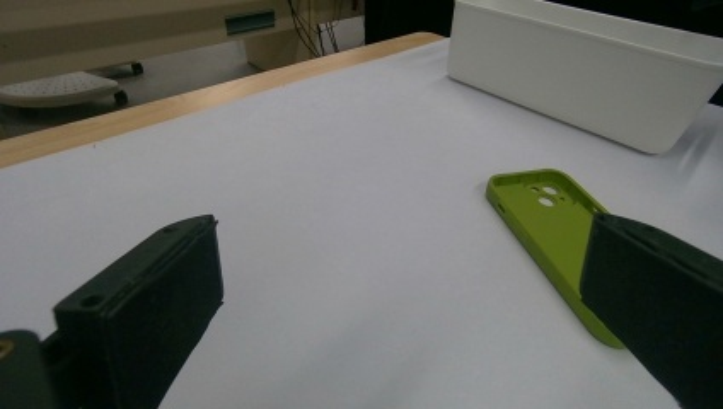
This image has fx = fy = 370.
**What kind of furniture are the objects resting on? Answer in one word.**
Table

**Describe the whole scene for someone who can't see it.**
Two dark gripper fingers reach in from the lower left and lower right over a surface with a white covering and a light wooden edge. A green phone case lies on the right, partly hidden by one finger, and a long white container stands behind it. Past the edge, some cables and a pale base with dark casters can be seen near the floor.

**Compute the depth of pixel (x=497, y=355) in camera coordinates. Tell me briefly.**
The camera depth at pixel (x=497, y=355) is 0.201 m.

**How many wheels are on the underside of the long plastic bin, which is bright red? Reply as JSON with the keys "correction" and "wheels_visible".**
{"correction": "The long plastic bin is white, not bright red.", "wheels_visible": 0}

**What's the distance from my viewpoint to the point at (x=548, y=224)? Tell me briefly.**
The camera depth at the point at (x=548, y=224) is 0.281 m.

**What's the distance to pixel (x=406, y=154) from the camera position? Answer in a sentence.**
From the look of it, pixel (x=406, y=154) is 0.348 m from the camera.

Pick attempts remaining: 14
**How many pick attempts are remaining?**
There are 14 pick attempts remaining.

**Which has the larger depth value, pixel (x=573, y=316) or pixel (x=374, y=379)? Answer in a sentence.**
Checking pixel (x=573, y=316) against pixel (x=374, y=379), the farther from the camera turns out to be pixel (x=573, y=316).

